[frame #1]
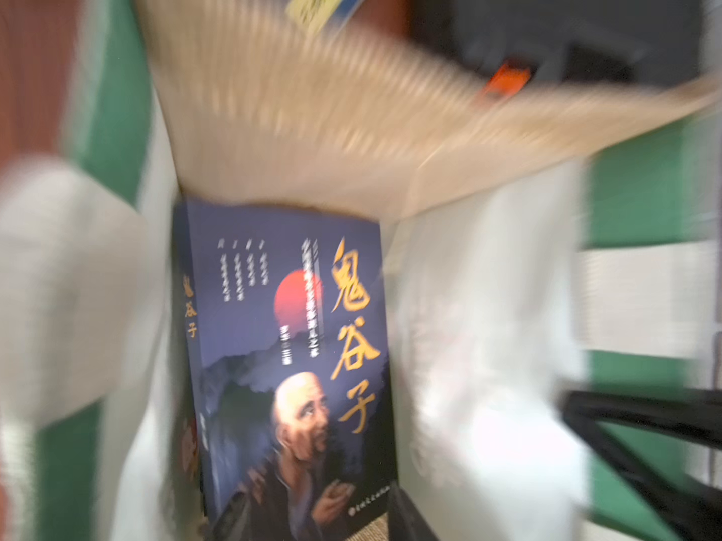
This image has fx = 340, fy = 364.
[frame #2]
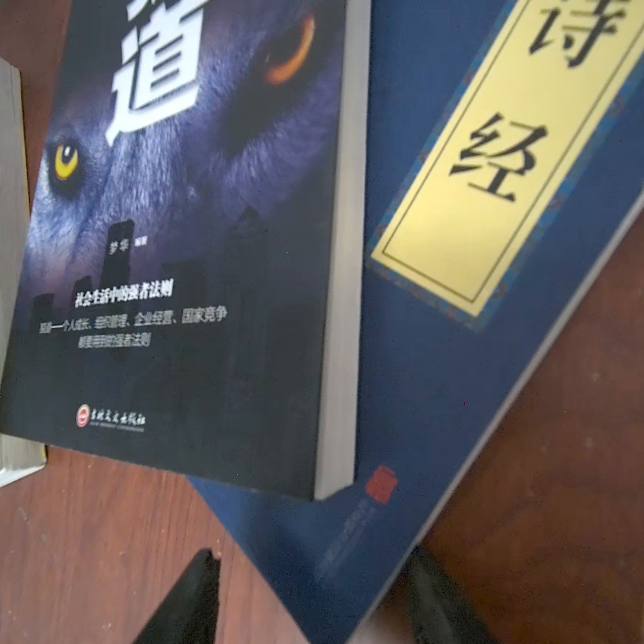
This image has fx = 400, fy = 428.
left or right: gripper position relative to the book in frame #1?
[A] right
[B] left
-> [A] right
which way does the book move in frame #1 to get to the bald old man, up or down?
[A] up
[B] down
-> [B] down
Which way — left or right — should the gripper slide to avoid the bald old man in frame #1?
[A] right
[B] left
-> [A] right
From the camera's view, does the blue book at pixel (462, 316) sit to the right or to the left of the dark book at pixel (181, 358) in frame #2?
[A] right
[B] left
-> [A] right
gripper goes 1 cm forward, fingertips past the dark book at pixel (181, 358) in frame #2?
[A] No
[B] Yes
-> [A] No
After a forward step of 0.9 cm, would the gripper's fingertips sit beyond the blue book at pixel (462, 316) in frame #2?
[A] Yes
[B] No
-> [B] No
